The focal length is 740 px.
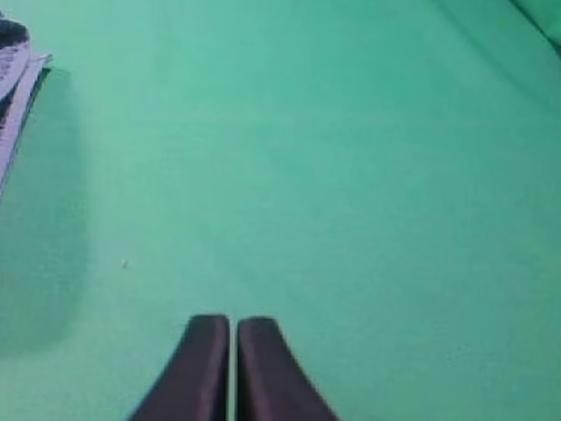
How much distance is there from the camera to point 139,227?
1.043ft

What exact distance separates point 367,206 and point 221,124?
90mm

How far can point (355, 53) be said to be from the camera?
0.448 meters

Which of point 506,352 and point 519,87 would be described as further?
point 519,87

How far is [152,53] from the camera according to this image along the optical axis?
42.6 cm

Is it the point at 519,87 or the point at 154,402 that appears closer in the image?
the point at 154,402

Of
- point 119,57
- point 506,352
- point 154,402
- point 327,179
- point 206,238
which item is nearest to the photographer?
point 154,402

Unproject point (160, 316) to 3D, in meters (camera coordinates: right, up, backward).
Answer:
(-0.046, -0.040, -0.284)

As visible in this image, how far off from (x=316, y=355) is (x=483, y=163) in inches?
6.01

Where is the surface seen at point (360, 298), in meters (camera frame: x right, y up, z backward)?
(0.031, -0.035, -0.301)

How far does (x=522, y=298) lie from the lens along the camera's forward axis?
1.023 ft

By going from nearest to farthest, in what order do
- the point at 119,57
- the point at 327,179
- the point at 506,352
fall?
the point at 506,352 < the point at 327,179 < the point at 119,57

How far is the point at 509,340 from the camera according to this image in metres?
0.294

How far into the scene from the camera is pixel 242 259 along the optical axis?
31.0 centimetres

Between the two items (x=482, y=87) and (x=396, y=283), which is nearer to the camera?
(x=396, y=283)

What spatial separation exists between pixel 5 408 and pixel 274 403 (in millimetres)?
188

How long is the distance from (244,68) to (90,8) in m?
0.116

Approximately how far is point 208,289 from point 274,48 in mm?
196

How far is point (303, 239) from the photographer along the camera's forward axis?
0.323 m

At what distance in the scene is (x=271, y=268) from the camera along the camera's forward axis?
309 mm

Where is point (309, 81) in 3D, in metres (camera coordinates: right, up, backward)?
(0.016, 0.073, -0.419)

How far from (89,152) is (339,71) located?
0.158m

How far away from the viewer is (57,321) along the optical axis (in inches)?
10.90
